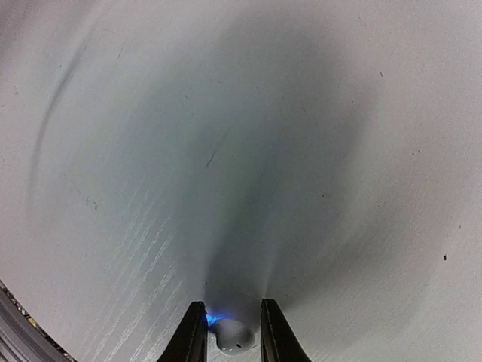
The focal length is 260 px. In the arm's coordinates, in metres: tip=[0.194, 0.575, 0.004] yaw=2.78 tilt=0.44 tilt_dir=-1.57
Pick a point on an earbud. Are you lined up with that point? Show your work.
Earbud: pixel (235, 338)
Where the gripper would land: (236, 307)
Offset right in the picture ≈ 0.000 m
Offset up in the picture ≈ -0.014 m
Picture right, in the arm's axes = (cos(yaw), sin(yaw)) = (cos(2.78), sin(2.78)) = (-0.935, 0.354)
Picture up, in the arm's axes = (-sin(yaw), cos(yaw)) = (-0.354, -0.935)
Move = offset right × picture right + offset up × picture up = 0.000 × (-0.935, 0.354) + (-0.014) × (-0.354, -0.935) = (0.005, 0.013) m
New position = tip + move = (0.194, 0.575) + (0.005, 0.013) = (0.199, 0.588) m
Distance to move = √(0.005² + 0.013²) = 0.014 m
Lined up (within 0.02 m)? 0.014 < 0.02, so yes
